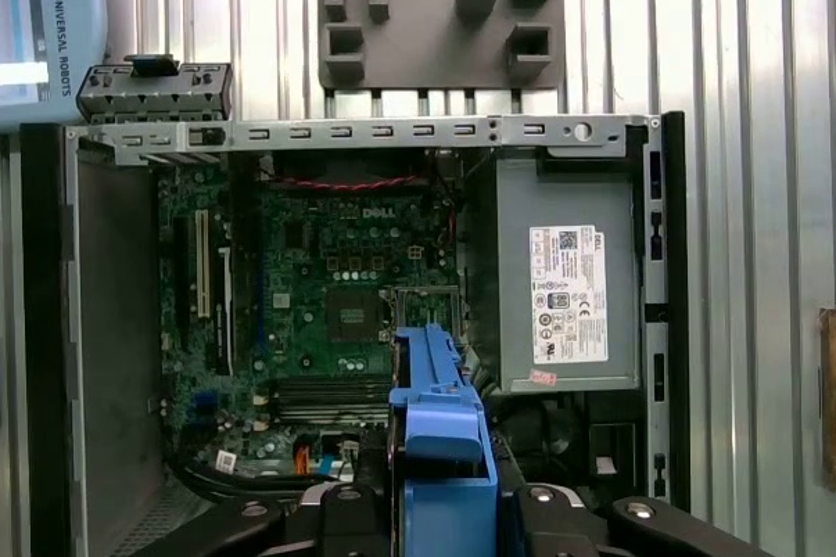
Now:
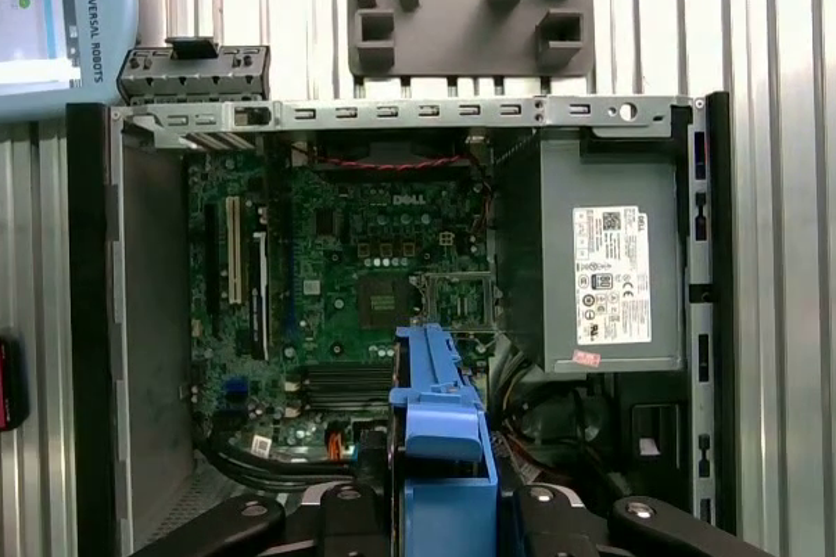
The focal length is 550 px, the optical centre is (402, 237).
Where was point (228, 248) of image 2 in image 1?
[197, 262]
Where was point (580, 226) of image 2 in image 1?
[536, 245]
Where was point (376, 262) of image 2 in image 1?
[345, 276]
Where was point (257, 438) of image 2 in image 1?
[221, 453]
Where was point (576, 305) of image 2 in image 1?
[532, 324]
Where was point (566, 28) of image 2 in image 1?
[536, 41]
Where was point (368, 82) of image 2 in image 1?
[338, 95]
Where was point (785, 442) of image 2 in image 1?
[755, 454]
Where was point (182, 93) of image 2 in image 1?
[142, 111]
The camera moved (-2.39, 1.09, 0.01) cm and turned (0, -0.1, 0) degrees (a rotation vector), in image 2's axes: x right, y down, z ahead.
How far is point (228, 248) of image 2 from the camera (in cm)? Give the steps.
Same point in image 1: (197, 262)
Lens distortion: small
With the camera's turn undone = (197, 262) rotated by (0, 0.1, 0) degrees = (198, 262)
Parallax in x = 198 - 228 = -30 px
Pixels from centre = 198 - 402 = -204 px
Depth = (focal length * move right - pixels from centre * move ahead) / parallax = (550 * (-2.39) - (-204) * 0.01) / (-30) = (-1314.5 - (-2.04)) / (-30) = -1312.46 / (-30) = 43.7 cm
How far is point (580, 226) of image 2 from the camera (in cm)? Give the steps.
Same point in image 1: (536, 245)
Lens distortion: small
With the camera's turn undone = (536, 245) rotated by (0, 0.1, 0) degrees = (537, 245)
Parallax in x = 537 - 580 = -43 px
Pixels from centre = 537 - 402 = 135 px
Depth = (focal length * move right - pixels from centre * move ahead) / parallax = (550 * (-2.39) - 135 * 0.01) / (-43) = (-1314.5 - 1.35) / (-43) = -1315.85 / (-43) = 30.6 cm
